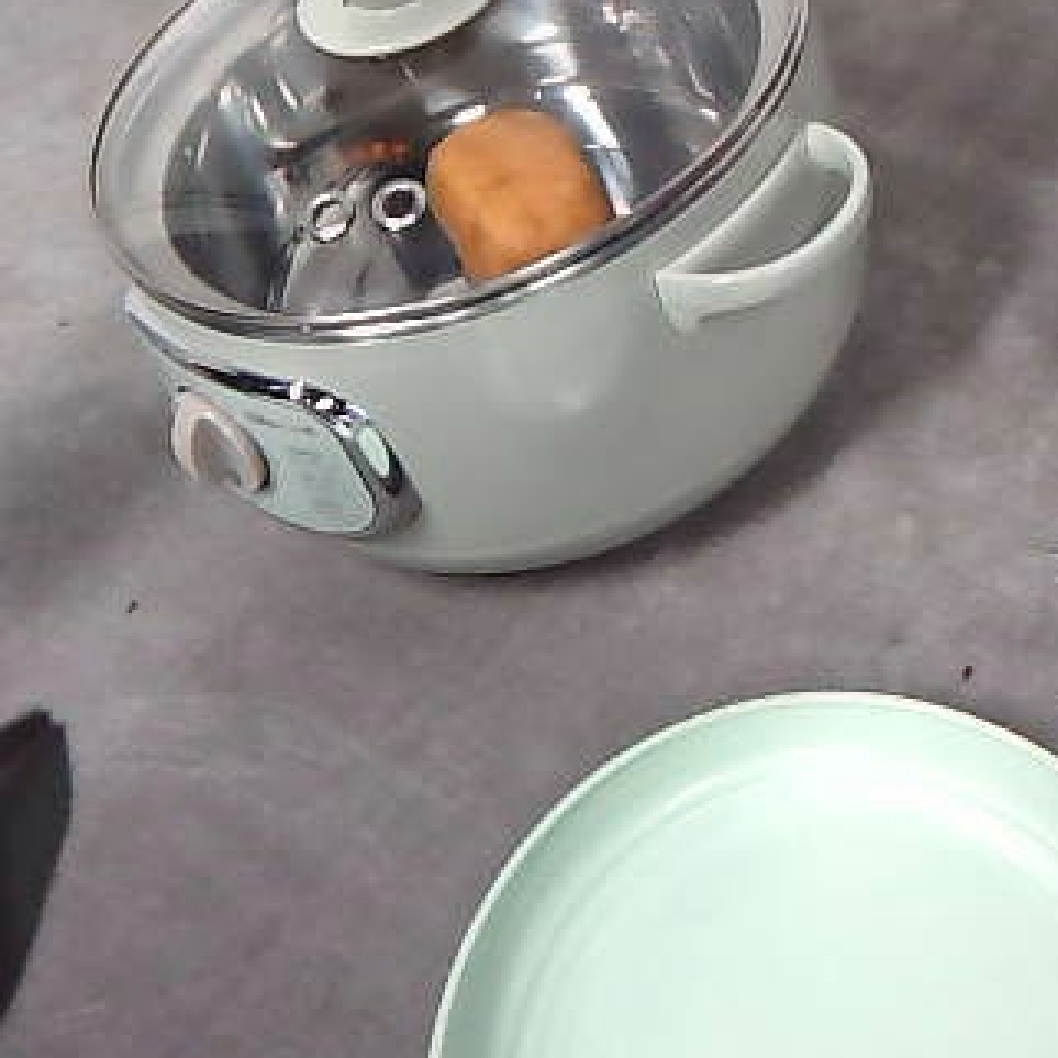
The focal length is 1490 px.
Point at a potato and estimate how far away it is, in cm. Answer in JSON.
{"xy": [519, 189], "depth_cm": 49.0}
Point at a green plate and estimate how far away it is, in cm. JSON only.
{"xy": [815, 1000], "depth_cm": 38.6}
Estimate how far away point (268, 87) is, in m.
0.53
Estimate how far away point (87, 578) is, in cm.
56.5
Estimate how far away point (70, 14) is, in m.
0.86
